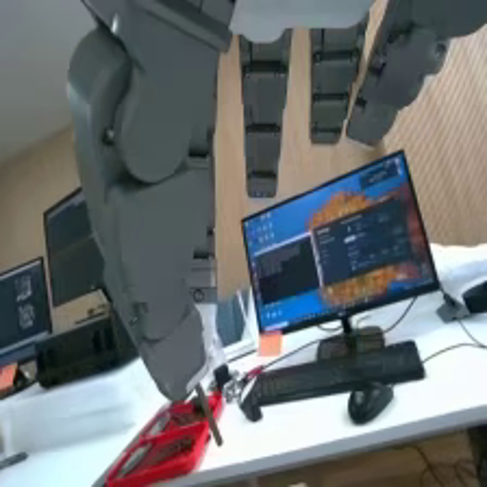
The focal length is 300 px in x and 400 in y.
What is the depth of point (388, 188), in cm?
89.4
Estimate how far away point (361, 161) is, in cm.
254.4
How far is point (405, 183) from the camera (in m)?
0.876
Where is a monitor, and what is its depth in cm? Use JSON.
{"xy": [355, 242], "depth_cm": 91.8}
